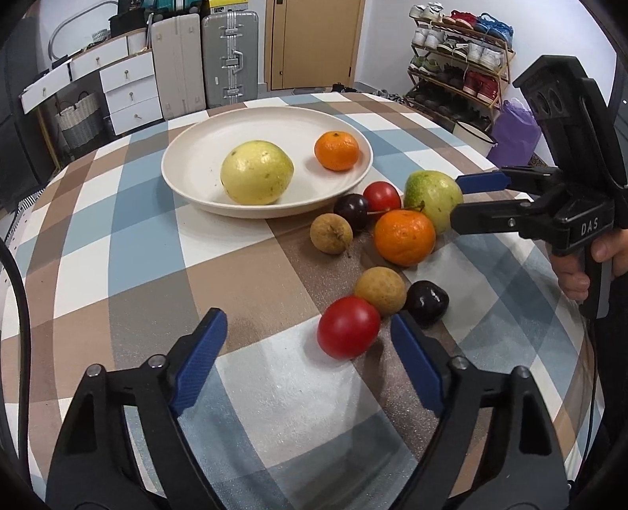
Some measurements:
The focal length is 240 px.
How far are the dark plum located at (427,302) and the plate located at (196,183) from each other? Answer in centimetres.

~24.8 cm

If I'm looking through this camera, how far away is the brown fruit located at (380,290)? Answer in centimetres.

~14.8 cm

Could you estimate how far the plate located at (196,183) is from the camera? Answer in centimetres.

~23.5 cm

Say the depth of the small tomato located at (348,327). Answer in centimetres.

~12.9 cm

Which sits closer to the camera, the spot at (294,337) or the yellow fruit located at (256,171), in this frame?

the spot at (294,337)

